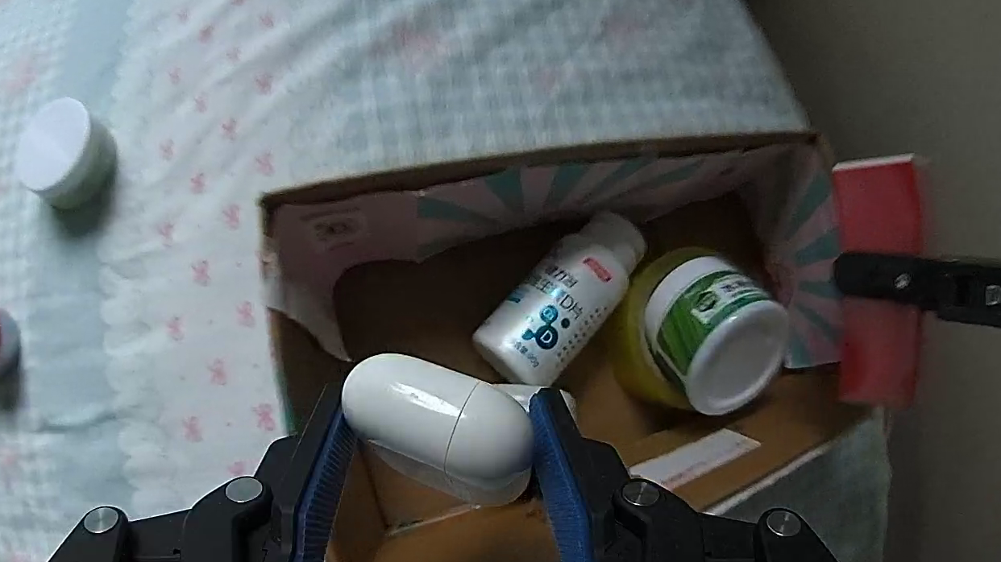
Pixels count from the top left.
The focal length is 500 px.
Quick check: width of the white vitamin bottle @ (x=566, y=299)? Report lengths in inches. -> 1.8
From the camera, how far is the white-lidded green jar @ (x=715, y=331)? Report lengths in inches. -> 8.1
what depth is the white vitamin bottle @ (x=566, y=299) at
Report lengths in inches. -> 9.7
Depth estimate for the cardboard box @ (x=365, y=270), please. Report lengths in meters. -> 0.279
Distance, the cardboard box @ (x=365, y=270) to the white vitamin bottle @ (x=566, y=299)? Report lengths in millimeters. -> 112
